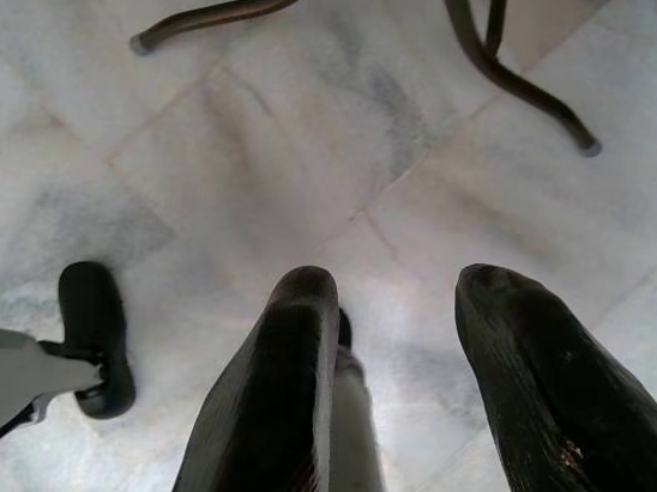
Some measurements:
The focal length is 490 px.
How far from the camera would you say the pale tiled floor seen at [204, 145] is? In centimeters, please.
65.7
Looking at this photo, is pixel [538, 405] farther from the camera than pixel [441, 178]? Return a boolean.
False
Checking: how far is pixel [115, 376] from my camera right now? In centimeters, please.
59.9
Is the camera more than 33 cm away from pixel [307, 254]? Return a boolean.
True
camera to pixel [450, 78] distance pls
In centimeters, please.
66.4
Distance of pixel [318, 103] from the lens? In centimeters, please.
66.2
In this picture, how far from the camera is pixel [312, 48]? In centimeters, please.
66.6
